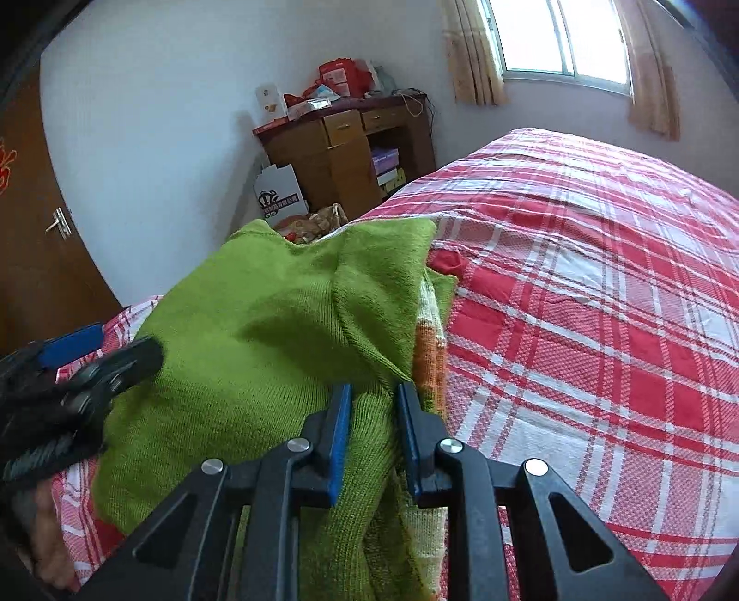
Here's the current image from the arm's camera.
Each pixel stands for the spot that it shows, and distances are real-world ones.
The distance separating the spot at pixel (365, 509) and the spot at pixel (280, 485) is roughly 3.9 cm.
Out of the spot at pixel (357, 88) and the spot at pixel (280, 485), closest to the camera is the spot at pixel (280, 485).
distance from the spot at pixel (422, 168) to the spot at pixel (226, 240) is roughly 147.1 cm
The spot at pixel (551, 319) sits 15.5 cm from the camera.
